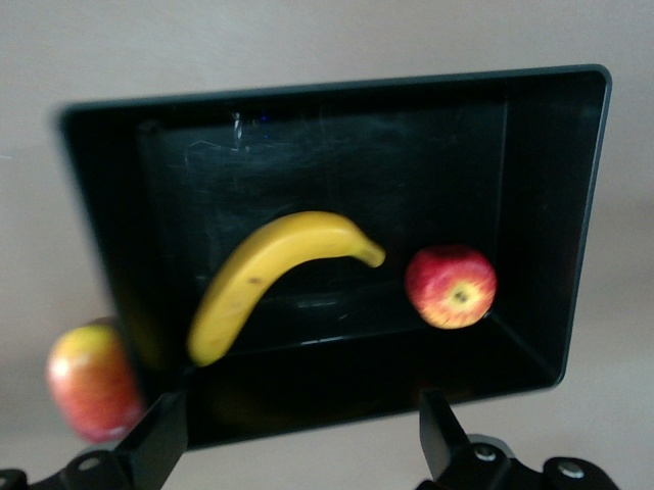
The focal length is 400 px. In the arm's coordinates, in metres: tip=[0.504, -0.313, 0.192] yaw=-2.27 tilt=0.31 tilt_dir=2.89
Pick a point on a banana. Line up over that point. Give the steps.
Banana: pixel (272, 276)
Going straight down, the gripper lands at: (289, 258)
Error right in the image ≈ -0.014 m
Error up in the image ≈ -0.014 m
Image right, in the arm's axes = (cos(yaw), sin(yaw)) = (cos(-2.27), sin(-2.27)) = (-0.644, -0.765)
Image up, in the arm's axes = (-sin(yaw), cos(yaw)) = (0.765, -0.644)
Move = error right × image right + error up × image up = -0.014 × (-0.644, -0.765) + (-0.014) × (0.765, -0.644) = (-0.002, 0.020) m
Target = tip + move = (0.504, -0.313) + (-0.002, 0.020) = (0.502, -0.293) m
Distance to move = √((-0.002)² + 0.020²) = 0.02010 m
Lined up to begin with (within 0.02 m)? 0.02010 ≥ 0.02, so no
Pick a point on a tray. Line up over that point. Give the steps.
Tray: pixel (582, 204)
Going straight down, the gripper lands at: (289, 258)
Error right in the image ≈ 0.205 m
Error up in the image ≈ 0.045 m
Image right, in the arm's axes = (cos(yaw), sin(yaw)) = (cos(-2.27), sin(-2.27)) = (-0.644, -0.765)
Image up, in the arm's axes = (-sin(yaw), cos(yaw)) = (0.765, -0.644)
Move = error right × image right + error up × image up = 0.205 × (-0.644, -0.765) + 0.045 × (0.765, -0.644) = (-0.098, -0.186) m
Target = tip + move = (0.504, -0.313) + (-0.098, -0.186) = (0.406, -0.499) m
Distance to move = √((-0.098)² + (-0.186)²) = 0.210 m
Lined up to begin with (within 0.02 m)? 0.210 ≥ 0.02, so no
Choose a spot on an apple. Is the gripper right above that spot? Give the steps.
Apple: pixel (451, 287)
Going straight down, the gripper lands at: (289, 258)
Error right in the image ≈ 0.125 m
Error up in the image ≈ -0.024 m
Image right, in the arm's axes = (cos(yaw), sin(yaw)) = (cos(-2.27), sin(-2.27)) = (-0.644, -0.765)
Image up, in the arm's axes = (-sin(yaw), cos(yaw)) = (0.765, -0.644)
Move = error right × image right + error up × image up = 0.125 × (-0.644, -0.765) + (-0.024) × (0.765, -0.644) = (-0.099, -0.080) m
Target = tip + move = (0.504, -0.313) + (-0.099, -0.080) = (0.405, -0.393) m
Distance to move = √((-0.099)² + (-0.080)²) = 0.127 m
Lined up (within 0.02 m)? 0.127 ≥ 0.02, so no
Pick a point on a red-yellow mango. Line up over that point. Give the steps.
Red-yellow mango: pixel (91, 383)
Going straight down, the gripper lands at: (289, 258)
Error right in the image ≈ -0.162 m
Error up in the image ≈ -0.090 m
Image right, in the arm's axes = (cos(yaw), sin(yaw)) = (cos(-2.27), sin(-2.27)) = (-0.644, -0.765)
Image up, in the arm's axes = (-sin(yaw), cos(yaw)) = (0.765, -0.644)
Move = error right × image right + error up × image up = -0.162 × (-0.644, -0.765) + (-0.090) × (0.765, -0.644) = (0.035, 0.182) m
Target = tip + move = (0.504, -0.313) + (0.035, 0.182) = (0.539, -0.131) m
Distance to move = √(0.035² + 0.182²) = 0.185 m
Lined up to begin with (within 0.02 m)? 0.185 ≥ 0.02, so no
